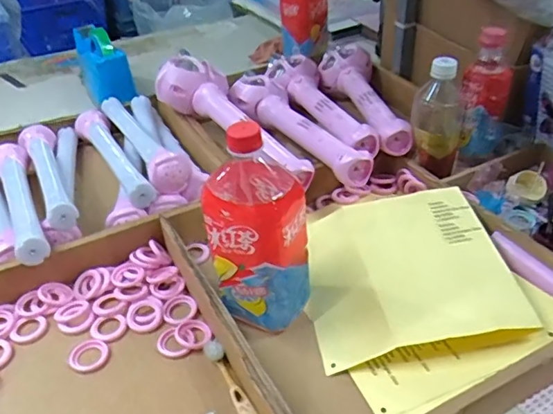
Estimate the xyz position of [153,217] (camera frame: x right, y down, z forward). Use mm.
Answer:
(-148, 12, 635)

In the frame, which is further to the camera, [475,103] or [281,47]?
[281,47]

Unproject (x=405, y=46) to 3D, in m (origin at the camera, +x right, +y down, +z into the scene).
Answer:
(0.217, -0.271, 0.890)

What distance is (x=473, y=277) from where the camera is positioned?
572 millimetres

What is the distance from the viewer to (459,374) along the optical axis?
503mm

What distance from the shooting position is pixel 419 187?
70.9cm

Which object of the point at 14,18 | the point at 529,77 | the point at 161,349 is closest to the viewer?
the point at 161,349

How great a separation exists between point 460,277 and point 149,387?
342mm

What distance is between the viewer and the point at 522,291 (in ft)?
1.821

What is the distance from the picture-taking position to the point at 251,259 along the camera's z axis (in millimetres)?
488

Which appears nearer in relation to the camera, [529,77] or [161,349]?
[161,349]

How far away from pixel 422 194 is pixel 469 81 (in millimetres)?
170

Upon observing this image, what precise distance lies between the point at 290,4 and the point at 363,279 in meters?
0.660

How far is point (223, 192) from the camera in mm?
536

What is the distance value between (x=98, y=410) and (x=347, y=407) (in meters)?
0.228

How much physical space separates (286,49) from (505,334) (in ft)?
2.482

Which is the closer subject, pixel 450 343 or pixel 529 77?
pixel 450 343

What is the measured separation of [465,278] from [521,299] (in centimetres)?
5.8

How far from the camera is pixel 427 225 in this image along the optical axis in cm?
61.8

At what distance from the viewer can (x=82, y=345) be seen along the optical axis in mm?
538

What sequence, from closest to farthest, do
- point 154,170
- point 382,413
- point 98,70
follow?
point 382,413, point 154,170, point 98,70

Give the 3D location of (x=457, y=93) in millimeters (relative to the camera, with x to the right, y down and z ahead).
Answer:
(237, -149, 690)

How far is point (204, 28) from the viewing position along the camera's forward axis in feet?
4.228
